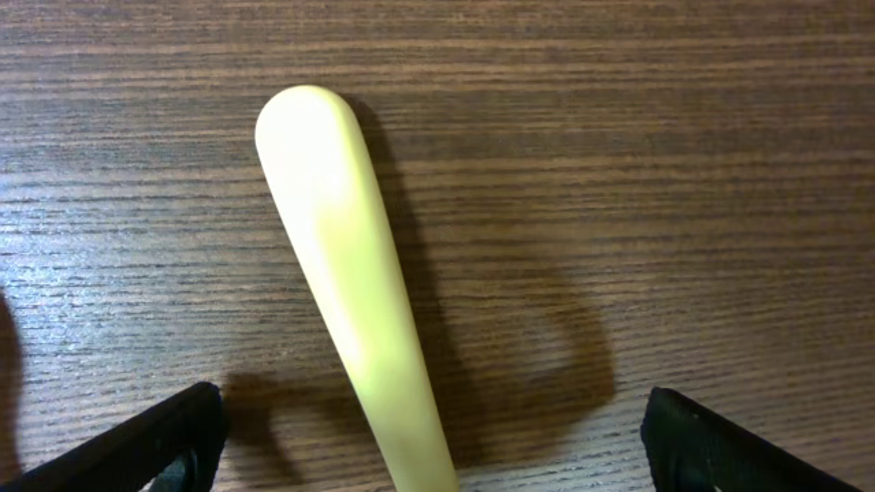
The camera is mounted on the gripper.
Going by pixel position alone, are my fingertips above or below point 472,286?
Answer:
below
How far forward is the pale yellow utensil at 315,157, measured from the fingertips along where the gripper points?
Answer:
about 18 millimeters
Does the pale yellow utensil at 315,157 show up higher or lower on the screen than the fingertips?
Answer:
higher
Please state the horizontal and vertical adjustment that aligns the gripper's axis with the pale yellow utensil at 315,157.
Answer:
24 millimeters left and 50 millimeters up
